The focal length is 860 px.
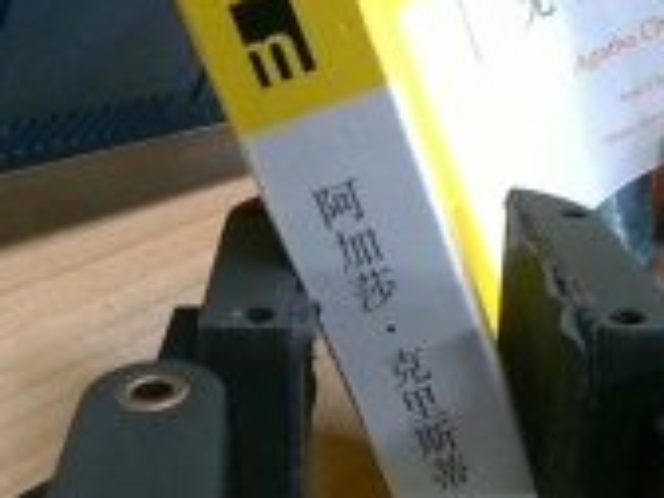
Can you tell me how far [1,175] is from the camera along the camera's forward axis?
0.804ft

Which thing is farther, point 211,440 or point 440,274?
point 440,274

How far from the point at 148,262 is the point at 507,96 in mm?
149

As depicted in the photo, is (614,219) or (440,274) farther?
(614,219)

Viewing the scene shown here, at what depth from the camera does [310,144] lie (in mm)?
87

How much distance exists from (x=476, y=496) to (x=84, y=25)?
0.568 feet

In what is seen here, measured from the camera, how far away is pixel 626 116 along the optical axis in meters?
0.150

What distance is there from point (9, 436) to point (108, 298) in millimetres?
52

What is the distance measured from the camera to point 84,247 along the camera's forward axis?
0.242 m

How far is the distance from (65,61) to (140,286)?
0.064 meters

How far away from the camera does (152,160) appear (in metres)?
0.282

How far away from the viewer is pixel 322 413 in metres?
0.240

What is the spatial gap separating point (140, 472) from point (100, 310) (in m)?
0.170

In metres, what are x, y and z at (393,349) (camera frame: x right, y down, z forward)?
(0.007, 0.011, 0.095)

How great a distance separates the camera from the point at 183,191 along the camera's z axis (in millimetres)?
280

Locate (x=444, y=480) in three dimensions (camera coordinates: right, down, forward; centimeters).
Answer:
(1.3, 2.7, 10.0)

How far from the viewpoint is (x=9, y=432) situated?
0.192 meters

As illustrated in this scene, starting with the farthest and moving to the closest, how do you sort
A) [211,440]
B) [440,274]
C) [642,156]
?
[642,156], [440,274], [211,440]

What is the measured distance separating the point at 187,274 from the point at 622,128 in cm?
14.2

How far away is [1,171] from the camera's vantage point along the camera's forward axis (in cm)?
24.4

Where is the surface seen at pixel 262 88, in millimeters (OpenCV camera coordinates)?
(-7, -16, 86)

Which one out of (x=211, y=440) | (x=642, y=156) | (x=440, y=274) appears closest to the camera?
(x=211, y=440)
